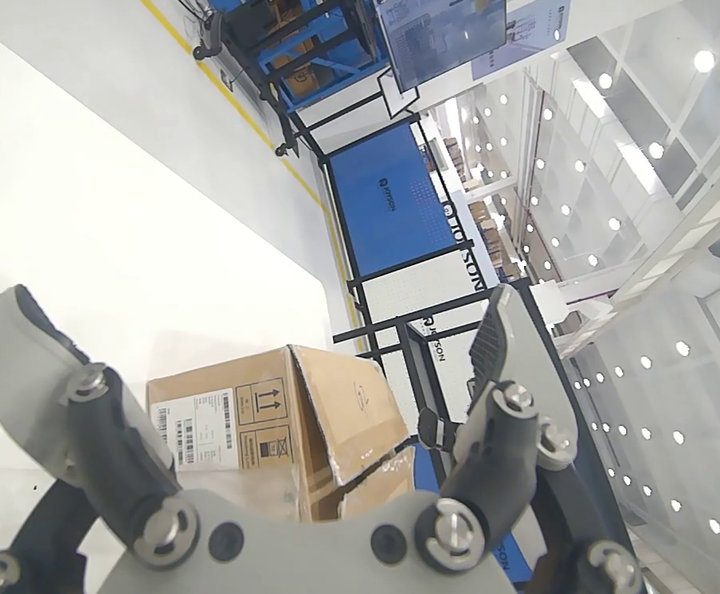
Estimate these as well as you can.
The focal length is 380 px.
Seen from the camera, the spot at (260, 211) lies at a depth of 233 cm.
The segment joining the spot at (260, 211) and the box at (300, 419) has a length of 223 cm.
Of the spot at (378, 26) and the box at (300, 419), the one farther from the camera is the spot at (378, 26).
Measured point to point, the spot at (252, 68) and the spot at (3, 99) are 262 cm apart.
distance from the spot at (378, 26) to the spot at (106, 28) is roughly 176 cm
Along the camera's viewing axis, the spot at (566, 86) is 455 cm out.
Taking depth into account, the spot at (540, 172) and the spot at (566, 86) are 128 cm apart.
